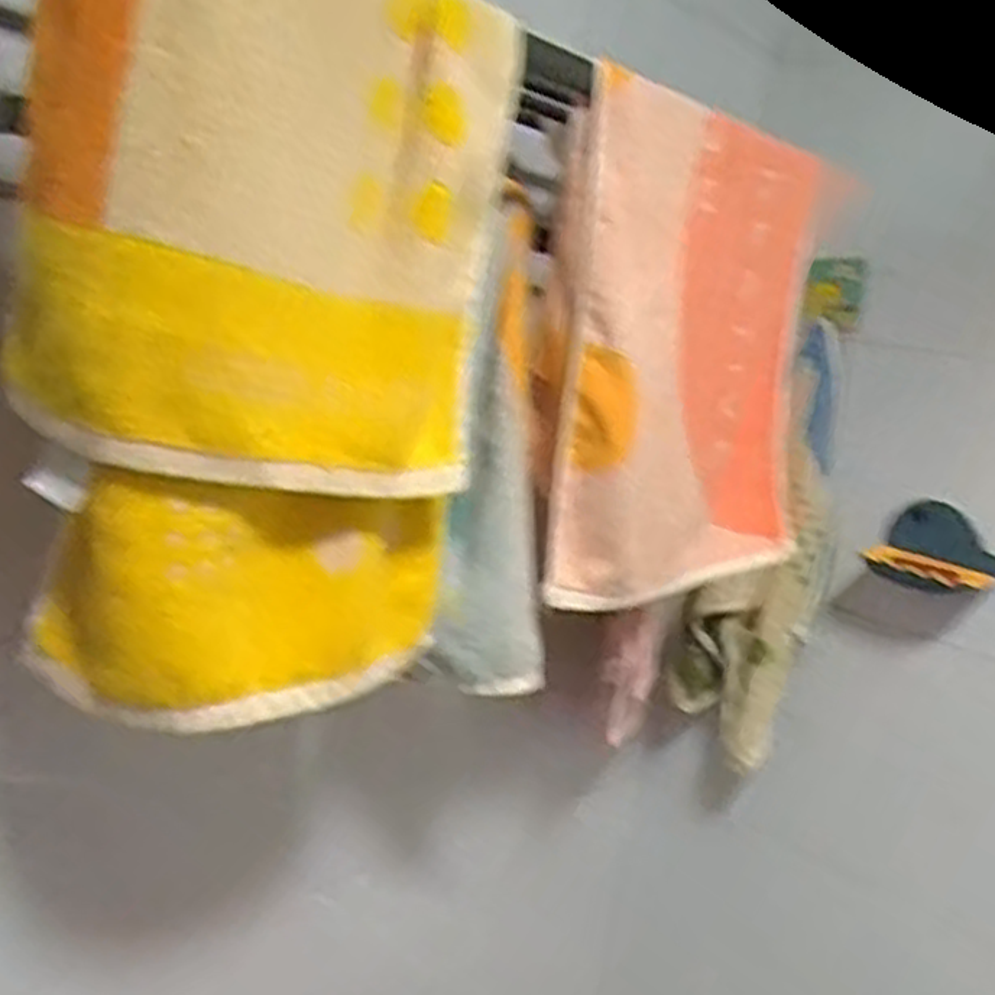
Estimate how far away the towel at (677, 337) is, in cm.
87.5
